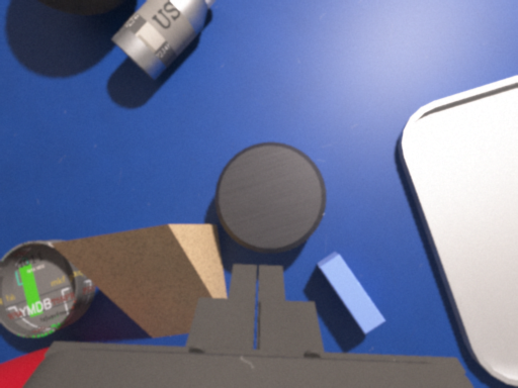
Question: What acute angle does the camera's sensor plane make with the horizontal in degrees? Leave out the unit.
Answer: 8

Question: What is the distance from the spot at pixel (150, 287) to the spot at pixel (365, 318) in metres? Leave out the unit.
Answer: 0.15

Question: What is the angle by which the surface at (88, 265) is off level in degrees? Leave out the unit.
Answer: 51

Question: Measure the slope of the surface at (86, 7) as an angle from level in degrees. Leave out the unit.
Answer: 74

